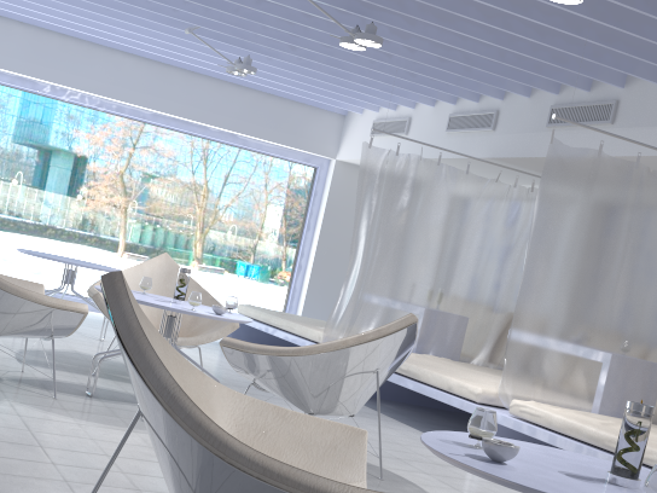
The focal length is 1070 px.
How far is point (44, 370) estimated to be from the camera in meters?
5.75

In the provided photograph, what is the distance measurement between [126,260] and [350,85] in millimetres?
3857

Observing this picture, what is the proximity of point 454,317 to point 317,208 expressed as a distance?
3.03 metres

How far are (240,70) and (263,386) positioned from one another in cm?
412

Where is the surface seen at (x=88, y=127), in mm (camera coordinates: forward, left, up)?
(11718, 2623, 1298)

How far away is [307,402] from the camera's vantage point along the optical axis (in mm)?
4772

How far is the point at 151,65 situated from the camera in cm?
1016

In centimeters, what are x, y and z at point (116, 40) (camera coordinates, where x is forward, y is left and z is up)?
(963, 189, 183)

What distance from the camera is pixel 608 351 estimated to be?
20.9ft

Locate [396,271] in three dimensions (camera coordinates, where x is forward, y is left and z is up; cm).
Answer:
(820, -52, -19)

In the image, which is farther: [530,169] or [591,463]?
[530,169]

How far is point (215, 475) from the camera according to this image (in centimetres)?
200

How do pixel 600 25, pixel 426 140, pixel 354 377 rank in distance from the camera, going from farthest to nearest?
pixel 426 140 → pixel 600 25 → pixel 354 377

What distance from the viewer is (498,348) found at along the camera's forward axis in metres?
8.63

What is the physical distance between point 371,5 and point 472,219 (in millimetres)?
2316

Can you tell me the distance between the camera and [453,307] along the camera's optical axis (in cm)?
849

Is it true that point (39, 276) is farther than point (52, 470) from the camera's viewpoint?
Yes

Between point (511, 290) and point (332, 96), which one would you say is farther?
point (332, 96)

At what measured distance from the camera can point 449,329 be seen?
848 centimetres

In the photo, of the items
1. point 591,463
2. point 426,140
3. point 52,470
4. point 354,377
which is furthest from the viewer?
point 426,140

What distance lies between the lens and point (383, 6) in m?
6.44

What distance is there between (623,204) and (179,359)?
13.9ft

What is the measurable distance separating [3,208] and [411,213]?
521 centimetres
